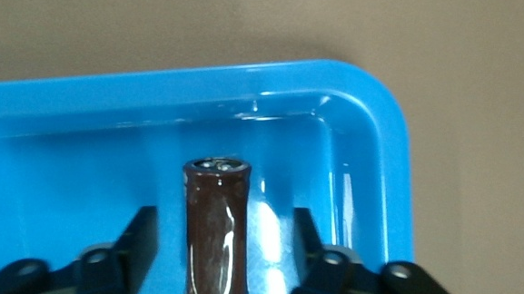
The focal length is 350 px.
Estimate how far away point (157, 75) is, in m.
0.133
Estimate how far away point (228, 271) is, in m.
0.144
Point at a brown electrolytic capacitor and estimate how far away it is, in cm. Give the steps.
Location: (216, 181)
Opposite edges: (187, 237), (245, 237)
Size in the image = 245 - 187 = 58 px
Actual size ≈ 2.4 cm
Distance from the camera = focal length × actual size / size in the image = 350 × 2.4 / 58 = 14.5 cm
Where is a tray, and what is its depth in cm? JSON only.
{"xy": [58, 158], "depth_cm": 16.1}
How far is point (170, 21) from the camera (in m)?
0.164
